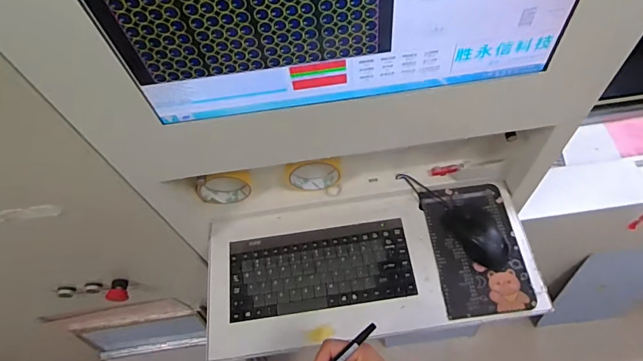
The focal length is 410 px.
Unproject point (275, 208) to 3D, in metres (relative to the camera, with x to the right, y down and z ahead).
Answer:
(-0.075, 0.045, 0.680)

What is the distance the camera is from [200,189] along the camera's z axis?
25.54 inches

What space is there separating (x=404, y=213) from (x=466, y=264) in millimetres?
122

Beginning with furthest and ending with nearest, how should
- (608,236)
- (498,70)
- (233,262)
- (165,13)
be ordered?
(608,236), (233,262), (498,70), (165,13)

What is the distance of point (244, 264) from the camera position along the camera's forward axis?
65.1 centimetres

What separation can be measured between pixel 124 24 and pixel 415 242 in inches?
19.02

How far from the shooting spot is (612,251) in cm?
109.4

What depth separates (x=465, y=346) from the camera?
52.68 inches

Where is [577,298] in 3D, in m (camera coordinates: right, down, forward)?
(0.776, 0.359, 1.225)

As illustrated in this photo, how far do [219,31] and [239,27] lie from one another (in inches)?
0.74

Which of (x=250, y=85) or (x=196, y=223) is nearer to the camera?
(x=250, y=85)

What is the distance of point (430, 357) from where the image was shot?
1.352m

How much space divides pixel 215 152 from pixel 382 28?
470 millimetres

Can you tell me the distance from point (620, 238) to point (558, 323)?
38.7 cm

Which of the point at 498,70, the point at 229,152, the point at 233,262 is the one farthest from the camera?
the point at 229,152

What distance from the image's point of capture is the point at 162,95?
41.1cm

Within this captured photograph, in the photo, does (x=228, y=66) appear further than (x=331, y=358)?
No

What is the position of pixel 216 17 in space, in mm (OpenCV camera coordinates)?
(-87, -135, 344)

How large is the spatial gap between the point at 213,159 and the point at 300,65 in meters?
0.416

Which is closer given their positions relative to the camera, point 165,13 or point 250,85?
point 165,13

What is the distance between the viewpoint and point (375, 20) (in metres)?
0.358

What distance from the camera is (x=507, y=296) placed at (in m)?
0.583

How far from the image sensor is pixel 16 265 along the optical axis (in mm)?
1224
